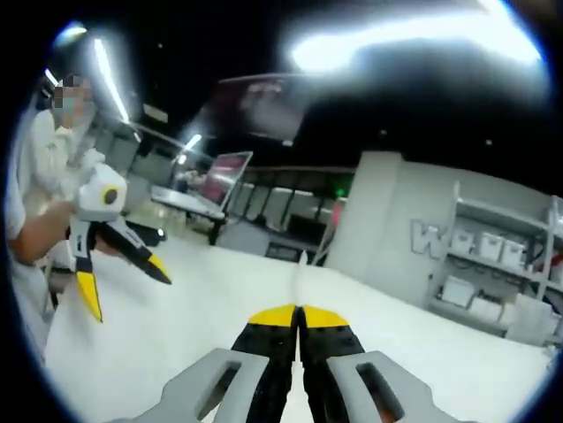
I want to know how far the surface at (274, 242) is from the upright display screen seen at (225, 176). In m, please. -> 1.719 meters
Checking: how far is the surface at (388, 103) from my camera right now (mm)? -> 2078 millimeters
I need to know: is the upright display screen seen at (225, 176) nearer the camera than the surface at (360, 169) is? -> yes
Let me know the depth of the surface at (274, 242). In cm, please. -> 233.8 centimeters
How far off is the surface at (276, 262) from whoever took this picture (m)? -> 0.862 meters
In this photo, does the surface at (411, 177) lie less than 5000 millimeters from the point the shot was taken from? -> yes
